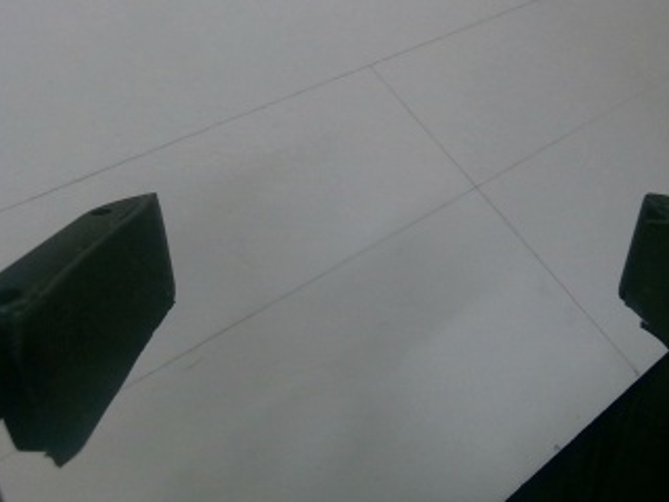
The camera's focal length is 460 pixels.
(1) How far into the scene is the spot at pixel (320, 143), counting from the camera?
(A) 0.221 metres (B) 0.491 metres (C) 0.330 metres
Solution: A
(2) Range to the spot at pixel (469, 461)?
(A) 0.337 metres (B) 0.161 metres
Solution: B
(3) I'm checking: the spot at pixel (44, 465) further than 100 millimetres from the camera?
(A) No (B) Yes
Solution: B
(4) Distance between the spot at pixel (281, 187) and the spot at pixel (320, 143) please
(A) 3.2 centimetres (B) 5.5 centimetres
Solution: A
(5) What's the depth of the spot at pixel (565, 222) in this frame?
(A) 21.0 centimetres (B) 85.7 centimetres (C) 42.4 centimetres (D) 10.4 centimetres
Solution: A
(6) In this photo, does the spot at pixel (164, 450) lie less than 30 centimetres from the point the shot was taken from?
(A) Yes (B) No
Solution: A
